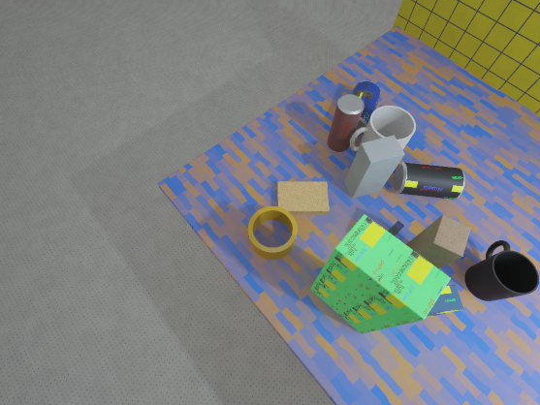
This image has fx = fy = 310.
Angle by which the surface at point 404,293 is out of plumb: 90°
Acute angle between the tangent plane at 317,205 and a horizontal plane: 2°
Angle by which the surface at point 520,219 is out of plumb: 90°
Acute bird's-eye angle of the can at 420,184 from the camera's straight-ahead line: 83°
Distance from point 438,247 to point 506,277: 0.22 metres
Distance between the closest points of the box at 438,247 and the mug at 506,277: 0.07 metres
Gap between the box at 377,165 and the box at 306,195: 0.04 metres
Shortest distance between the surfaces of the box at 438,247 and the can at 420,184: 0.10 metres
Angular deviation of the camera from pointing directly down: 26°
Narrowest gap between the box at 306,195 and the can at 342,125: 0.09 metres
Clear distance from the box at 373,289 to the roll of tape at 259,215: 0.07 metres
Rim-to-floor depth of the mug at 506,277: 0.08 metres
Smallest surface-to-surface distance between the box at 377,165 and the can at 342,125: 0.07 metres
